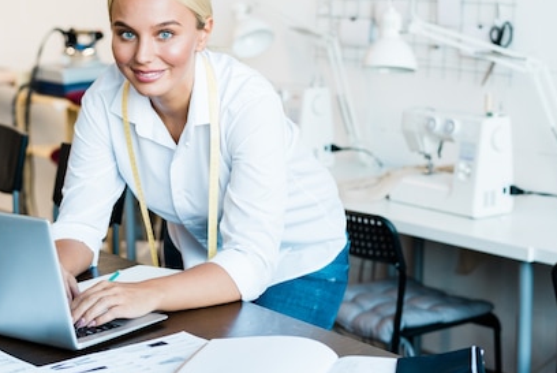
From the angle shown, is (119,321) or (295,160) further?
(295,160)

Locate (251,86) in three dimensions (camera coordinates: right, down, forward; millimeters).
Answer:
(-49, -185, 2115)

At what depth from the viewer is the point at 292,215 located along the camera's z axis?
7.56 ft

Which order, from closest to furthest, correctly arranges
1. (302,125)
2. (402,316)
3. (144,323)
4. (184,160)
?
(144,323), (184,160), (402,316), (302,125)

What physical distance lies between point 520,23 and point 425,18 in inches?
14.8

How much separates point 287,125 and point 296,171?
10cm

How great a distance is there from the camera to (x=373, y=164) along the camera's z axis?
153 inches

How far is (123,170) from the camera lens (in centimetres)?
223

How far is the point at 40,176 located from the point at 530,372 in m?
3.09

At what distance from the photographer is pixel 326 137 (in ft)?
12.4

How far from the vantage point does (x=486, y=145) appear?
3.09 m

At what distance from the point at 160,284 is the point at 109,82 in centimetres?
50

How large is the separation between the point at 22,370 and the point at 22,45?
167 inches

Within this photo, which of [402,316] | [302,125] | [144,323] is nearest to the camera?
[144,323]

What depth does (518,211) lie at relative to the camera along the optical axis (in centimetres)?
324

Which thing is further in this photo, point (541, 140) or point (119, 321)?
point (541, 140)

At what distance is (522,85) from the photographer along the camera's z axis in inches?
136

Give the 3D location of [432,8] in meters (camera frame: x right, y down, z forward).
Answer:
(0.49, -0.57, 3.67)

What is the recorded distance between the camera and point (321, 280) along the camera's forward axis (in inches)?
91.5

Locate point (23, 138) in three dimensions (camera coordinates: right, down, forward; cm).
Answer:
(-69, -13, 308)

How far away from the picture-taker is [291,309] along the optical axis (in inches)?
89.8

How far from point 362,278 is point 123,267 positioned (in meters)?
1.95

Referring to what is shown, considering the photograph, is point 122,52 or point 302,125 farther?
point 302,125
